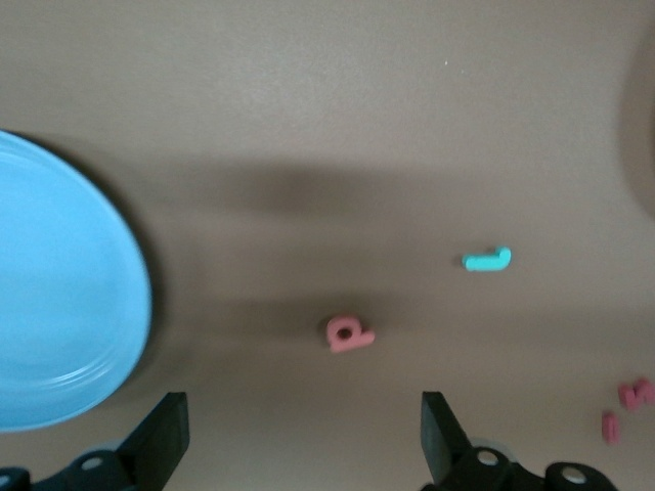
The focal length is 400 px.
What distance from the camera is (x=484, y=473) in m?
0.098

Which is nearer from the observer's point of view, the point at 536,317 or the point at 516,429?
the point at 536,317

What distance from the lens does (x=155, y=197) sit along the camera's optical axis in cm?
25.1

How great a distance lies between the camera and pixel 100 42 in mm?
224

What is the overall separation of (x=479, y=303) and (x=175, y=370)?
22.9 centimetres

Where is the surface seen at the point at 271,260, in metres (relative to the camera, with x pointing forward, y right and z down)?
(0.271, -0.040, 0.007)

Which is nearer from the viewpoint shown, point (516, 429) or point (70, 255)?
point (70, 255)

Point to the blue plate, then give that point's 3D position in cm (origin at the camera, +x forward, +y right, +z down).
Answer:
(62, 307), at (25.9, -17.6, 3.8)

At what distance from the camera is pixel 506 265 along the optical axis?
288mm

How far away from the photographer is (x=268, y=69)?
0.236m

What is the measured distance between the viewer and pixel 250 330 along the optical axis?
0.934ft

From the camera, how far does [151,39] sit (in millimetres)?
226

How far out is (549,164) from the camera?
269 millimetres

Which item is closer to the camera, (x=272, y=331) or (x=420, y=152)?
(x=420, y=152)

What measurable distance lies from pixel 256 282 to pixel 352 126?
122 millimetres

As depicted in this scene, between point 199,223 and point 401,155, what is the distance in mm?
139

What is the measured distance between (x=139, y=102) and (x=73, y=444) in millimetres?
255

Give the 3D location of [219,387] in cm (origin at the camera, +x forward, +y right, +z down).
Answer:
(29.5, -8.3, 10.2)
